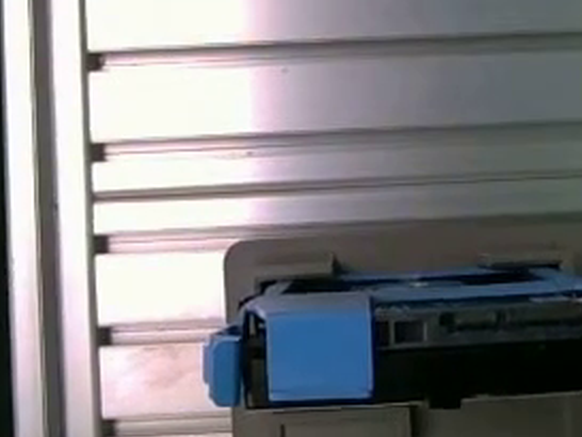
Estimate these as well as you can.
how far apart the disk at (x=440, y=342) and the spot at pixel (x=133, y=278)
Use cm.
19.4

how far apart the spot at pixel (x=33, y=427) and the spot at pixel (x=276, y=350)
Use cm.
20.6

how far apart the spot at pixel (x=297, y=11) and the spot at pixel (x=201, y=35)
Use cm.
4.3

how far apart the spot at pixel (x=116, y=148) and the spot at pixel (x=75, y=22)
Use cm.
5.8

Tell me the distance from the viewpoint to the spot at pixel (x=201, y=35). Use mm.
371

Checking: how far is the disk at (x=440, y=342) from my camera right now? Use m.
0.211

